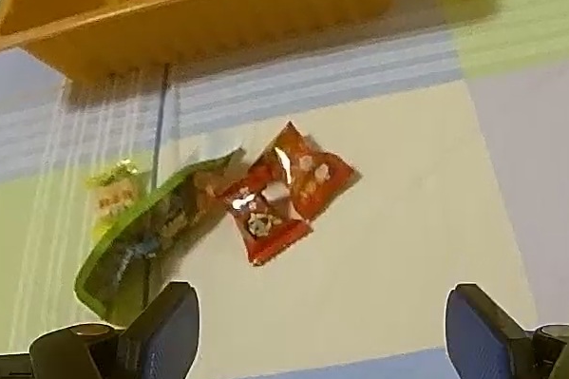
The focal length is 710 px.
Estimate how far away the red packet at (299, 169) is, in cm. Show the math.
Physical span ≈ 3.9 cm
Edge pixels: (270, 145), (333, 198)
Span in pixels = √((333 − 270)² + (198 − 145)²) = 82 px
Distance = focal length × physical span ÷ span in pixels = 710 × 3.9 ÷ 82 = 33.8 cm
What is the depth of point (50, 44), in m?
0.403
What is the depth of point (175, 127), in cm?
39.6
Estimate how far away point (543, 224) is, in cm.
29.8
